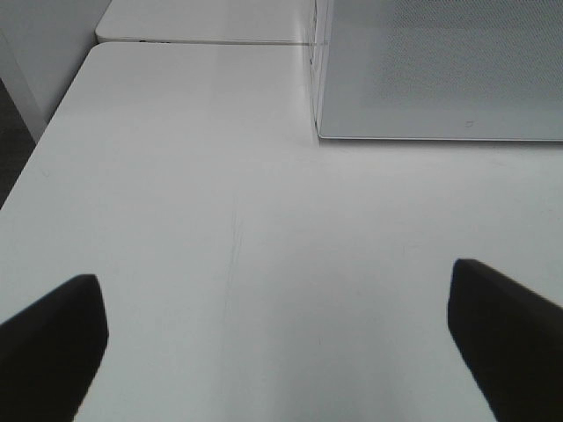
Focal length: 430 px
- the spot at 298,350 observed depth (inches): 14.7
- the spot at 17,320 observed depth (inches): 3.6
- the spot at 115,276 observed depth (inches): 16.7
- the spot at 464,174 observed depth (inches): 20.3
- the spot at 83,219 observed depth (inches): 18.6
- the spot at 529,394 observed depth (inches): 3.5
